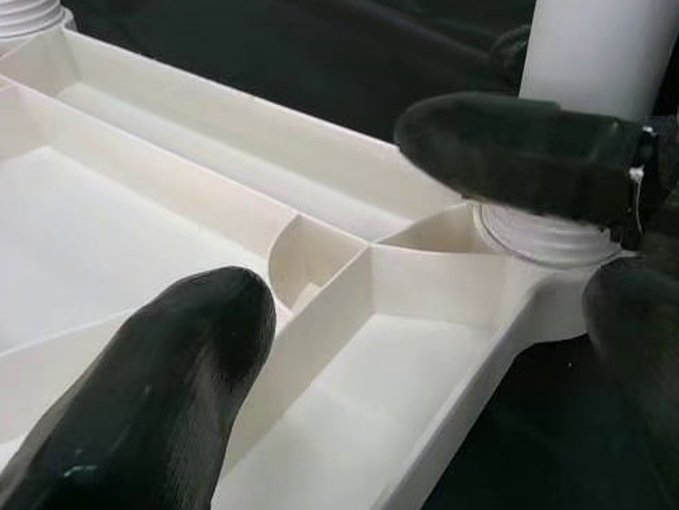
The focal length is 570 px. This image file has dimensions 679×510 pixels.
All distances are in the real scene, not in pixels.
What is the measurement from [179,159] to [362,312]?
0.100 m

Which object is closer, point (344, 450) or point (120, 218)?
point (344, 450)

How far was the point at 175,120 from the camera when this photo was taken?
29.0 centimetres

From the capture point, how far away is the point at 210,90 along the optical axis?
0.267 m

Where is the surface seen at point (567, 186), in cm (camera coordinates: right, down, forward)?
(5.3, -1.6, 12.9)

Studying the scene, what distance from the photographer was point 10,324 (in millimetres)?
208

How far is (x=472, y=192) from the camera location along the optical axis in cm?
14.8

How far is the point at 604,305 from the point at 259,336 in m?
0.057

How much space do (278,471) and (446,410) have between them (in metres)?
0.051

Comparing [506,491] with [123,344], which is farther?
[506,491]

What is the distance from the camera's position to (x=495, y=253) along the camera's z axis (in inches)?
7.17

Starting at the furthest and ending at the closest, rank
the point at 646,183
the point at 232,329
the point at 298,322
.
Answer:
the point at 298,322 > the point at 646,183 > the point at 232,329

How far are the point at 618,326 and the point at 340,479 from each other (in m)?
0.098

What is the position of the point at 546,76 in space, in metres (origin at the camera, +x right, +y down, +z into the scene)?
(0.055, -0.048, 0.147)

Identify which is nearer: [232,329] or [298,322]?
[232,329]

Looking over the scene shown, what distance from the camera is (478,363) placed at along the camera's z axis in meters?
0.156

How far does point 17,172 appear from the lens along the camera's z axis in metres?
0.279

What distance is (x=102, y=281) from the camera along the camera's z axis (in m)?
0.222

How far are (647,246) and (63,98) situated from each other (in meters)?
0.309

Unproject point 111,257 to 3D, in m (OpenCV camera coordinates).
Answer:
(-0.090, 0.001, 0.231)

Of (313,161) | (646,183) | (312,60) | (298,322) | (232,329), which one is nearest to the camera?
(232,329)

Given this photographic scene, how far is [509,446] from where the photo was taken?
0.169m

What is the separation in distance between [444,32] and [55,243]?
289mm
